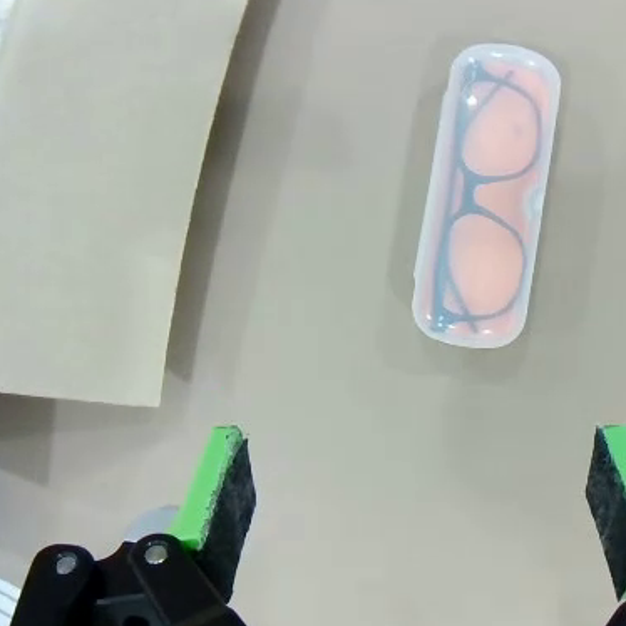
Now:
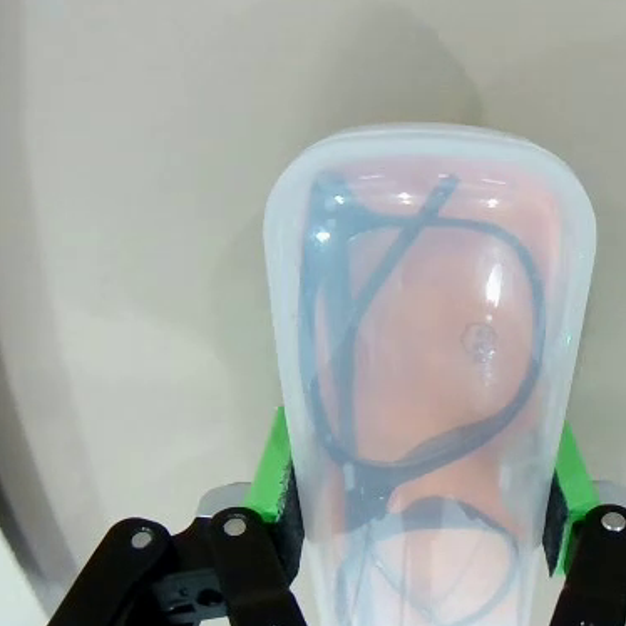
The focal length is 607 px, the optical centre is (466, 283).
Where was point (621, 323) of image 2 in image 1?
[593, 176]
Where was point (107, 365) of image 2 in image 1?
[313, 165]
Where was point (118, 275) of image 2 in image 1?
[343, 114]
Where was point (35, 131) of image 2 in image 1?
[320, 38]
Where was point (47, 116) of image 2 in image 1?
[330, 33]
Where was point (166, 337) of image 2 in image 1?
[359, 151]
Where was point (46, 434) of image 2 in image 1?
[240, 213]
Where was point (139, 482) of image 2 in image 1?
[296, 252]
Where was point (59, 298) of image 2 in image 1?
[298, 123]
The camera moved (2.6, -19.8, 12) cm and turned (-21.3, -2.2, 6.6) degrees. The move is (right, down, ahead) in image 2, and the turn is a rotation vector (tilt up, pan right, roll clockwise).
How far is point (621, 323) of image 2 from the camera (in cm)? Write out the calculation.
Same point in image 1: (593, 176)
Lens distortion: small
Corrected for the turn = (593, 176) rotated by (21.3, 2.2, -6.6) degrees = (610, -107)
Shift in y = -107 - 323 = -430 px
Pixels from centre = -107 - 283 = -390 px
Depth = (focal length · move down - pixels from centre · move ahead) / shift = (607 · (-19.8) - (-390) · 12) / (-430) = (-12018.6 - (-4680)) / (-430) = -7338.6 / (-430) = 17.1 cm
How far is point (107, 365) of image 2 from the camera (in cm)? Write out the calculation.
Same point in image 1: (313, 165)
Lens distortion: too large to triangulate
Estimated depth ≈ 16.8 cm
